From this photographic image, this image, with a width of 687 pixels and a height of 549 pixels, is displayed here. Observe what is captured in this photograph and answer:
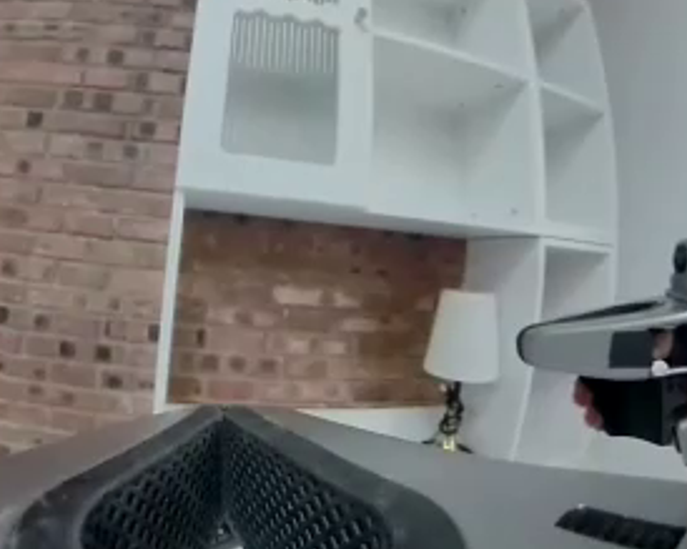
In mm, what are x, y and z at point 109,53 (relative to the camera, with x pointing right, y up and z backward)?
(-519, 518, -670)

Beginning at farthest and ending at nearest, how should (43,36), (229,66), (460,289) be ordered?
(460,289), (43,36), (229,66)

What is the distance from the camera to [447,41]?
95.1 cm

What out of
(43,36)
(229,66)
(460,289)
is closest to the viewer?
(229,66)

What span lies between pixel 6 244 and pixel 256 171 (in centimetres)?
62.4

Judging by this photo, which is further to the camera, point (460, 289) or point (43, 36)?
point (460, 289)

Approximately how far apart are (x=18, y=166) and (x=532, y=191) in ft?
3.666

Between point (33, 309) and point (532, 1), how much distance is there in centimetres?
144.8

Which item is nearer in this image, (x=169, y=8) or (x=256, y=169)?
(x=256, y=169)

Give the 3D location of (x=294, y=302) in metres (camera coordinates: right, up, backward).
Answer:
(-0.111, -0.066, -0.899)

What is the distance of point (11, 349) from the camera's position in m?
0.640

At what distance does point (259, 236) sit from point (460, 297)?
1.474ft

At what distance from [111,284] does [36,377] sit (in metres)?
0.292

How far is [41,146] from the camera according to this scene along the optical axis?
24.72 inches

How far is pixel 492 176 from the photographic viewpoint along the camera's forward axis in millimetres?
885

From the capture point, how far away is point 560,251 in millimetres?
1028

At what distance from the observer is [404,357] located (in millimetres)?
1032

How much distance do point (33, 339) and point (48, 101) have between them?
567mm

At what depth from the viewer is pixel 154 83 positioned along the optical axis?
0.723 metres

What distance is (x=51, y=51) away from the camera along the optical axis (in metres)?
0.608

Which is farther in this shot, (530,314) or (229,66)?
(530,314)

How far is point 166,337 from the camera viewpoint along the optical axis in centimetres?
50.8

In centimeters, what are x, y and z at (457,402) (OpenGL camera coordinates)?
(25.5, -27.8, -86.2)
